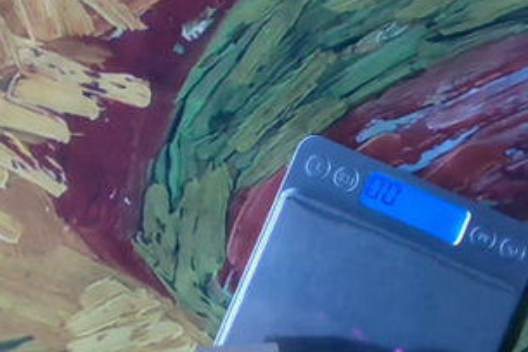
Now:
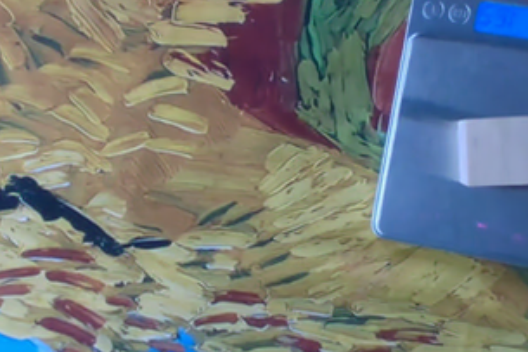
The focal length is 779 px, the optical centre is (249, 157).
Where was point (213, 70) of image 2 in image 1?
[45, 168]
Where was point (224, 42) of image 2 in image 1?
[65, 137]
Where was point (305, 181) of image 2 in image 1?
[124, 329]
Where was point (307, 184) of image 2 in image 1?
[125, 334]
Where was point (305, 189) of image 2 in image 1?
[121, 340]
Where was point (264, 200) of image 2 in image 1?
[68, 341]
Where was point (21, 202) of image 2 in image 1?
out of view
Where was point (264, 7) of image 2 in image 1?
[123, 108]
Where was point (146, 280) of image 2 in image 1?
out of view
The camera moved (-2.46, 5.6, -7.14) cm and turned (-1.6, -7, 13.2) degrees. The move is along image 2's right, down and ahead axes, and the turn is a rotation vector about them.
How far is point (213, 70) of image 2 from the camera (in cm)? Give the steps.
In image 1: (45, 168)
Lens distortion: small
Corrected for the turn = (45, 168) rotated by (1.6, 7, -13.2) degrees = (149, 181)
Parallax in y = 181 - 70 = 111 px
Pixels from centre = 181 - 157 = 24 px
Depth = (focal length * move down - pixels from centre * move ahead) / parallax = (779 * 5.6 - 24 * (-7.14)) / 111 = (4362.4 - (-171.36)) / 111 = 4533.76 / 111 = 40.8 cm
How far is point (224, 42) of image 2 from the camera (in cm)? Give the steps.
In image 1: (65, 137)
Lens distortion: small
Corrected for the turn = (65, 137) rotated by (1.6, 7, -13.2) degrees = (160, 147)
Parallax in y = 147 - 42 = 105 px
Pixels from centre = 147 - 157 = -10 px
Depth = (focal length * move down - pixels from centre * move ahead) / parallax = (779 * 5.6 - (-10) * (-7.14)) / 105 = (4362.4 - 71.4) / 105 = 4291 / 105 = 40.9 cm
